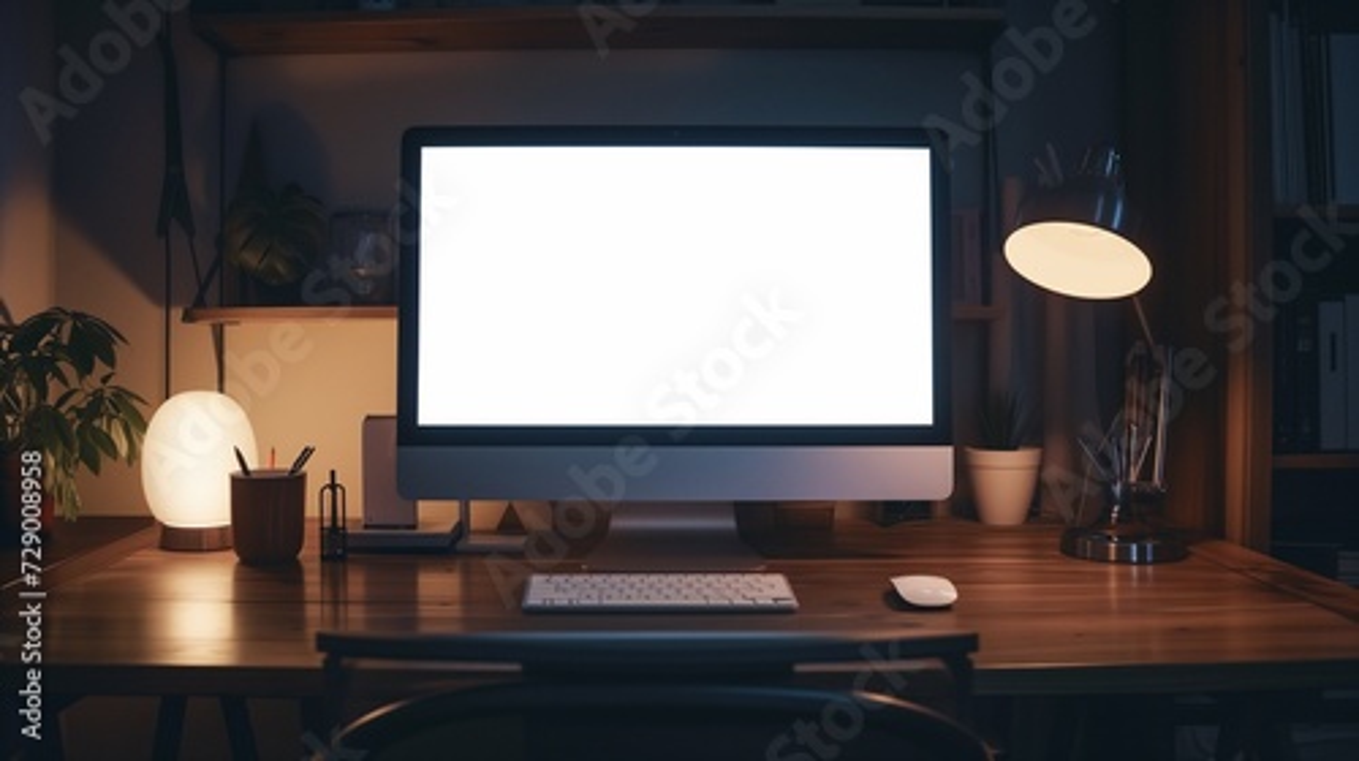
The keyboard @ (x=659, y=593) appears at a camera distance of 1.6m.
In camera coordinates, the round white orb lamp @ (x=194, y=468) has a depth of 1.8m.
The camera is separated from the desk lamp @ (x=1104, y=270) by 1.9m.
